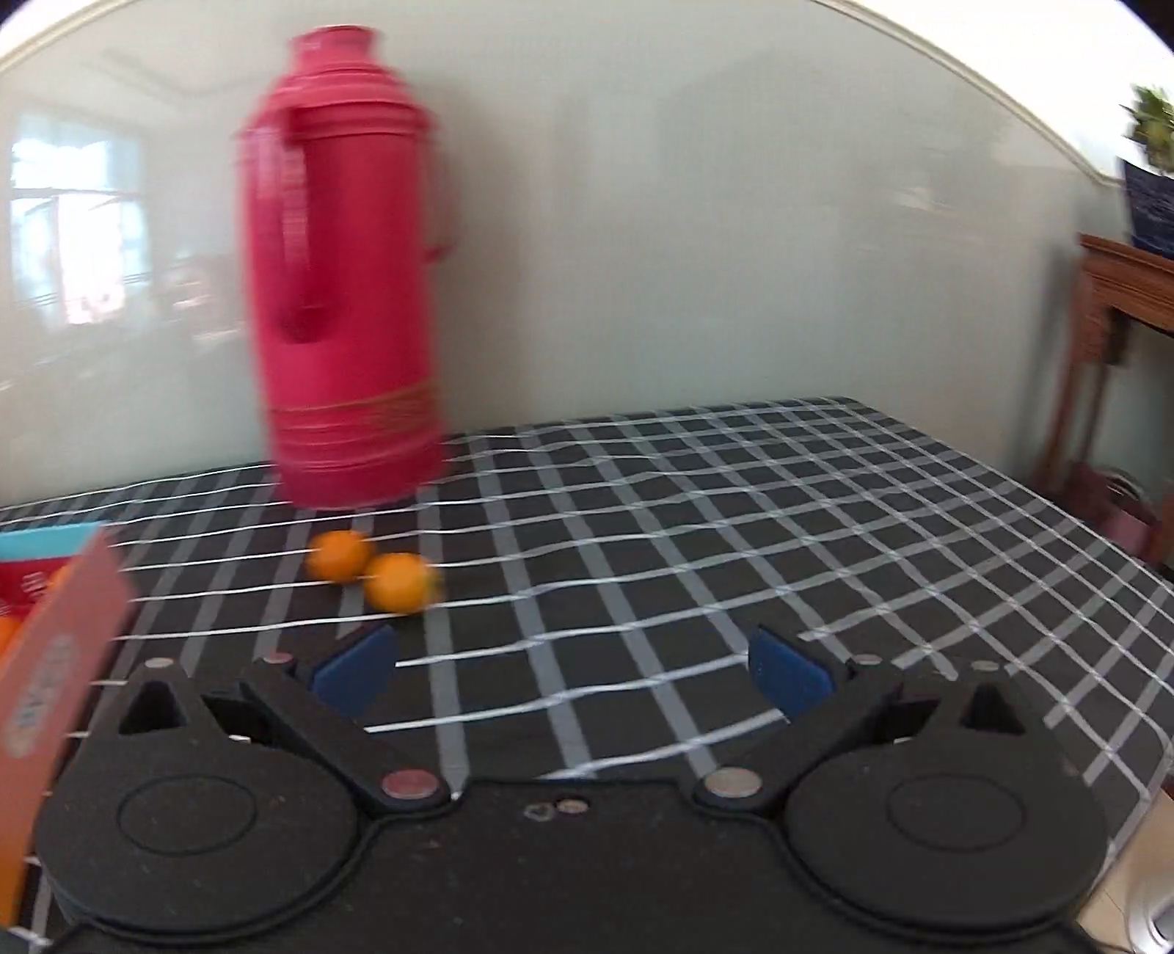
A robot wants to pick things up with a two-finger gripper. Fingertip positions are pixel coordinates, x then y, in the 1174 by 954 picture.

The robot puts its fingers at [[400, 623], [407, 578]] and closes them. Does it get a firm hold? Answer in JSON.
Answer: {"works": true}

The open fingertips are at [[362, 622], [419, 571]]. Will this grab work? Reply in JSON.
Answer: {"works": true}

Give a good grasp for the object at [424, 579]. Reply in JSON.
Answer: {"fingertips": [[332, 619], [474, 578]]}

